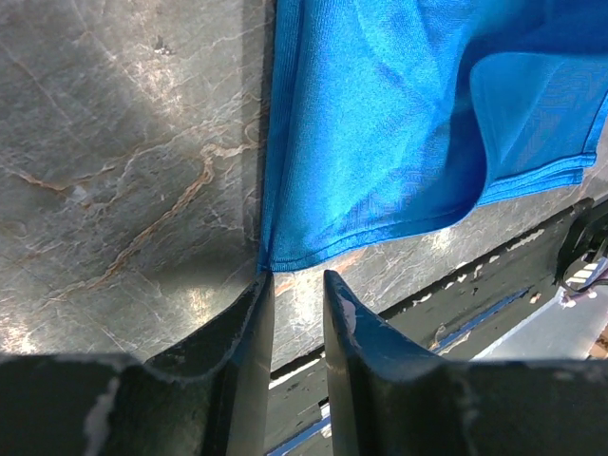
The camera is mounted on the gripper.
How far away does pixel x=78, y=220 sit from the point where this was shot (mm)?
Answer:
102 mm from the camera.
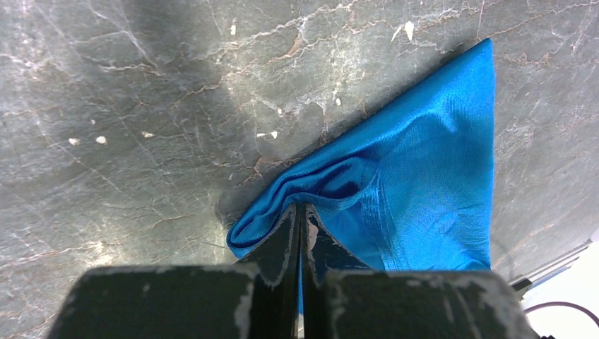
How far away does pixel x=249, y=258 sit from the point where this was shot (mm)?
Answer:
83 mm from the camera.
